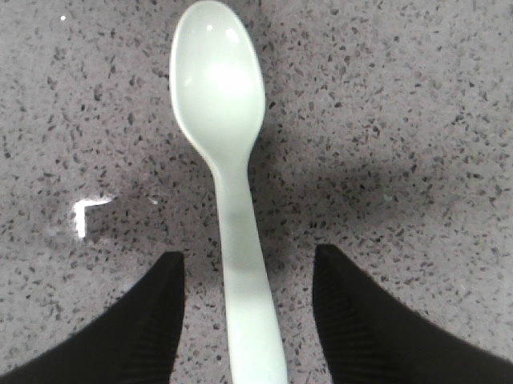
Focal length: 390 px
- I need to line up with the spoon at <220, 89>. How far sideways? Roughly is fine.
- Left by 0.01 metres
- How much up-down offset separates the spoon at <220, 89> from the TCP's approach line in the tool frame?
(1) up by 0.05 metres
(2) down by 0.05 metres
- 1
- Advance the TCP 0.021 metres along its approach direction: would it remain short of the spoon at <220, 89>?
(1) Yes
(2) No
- 1
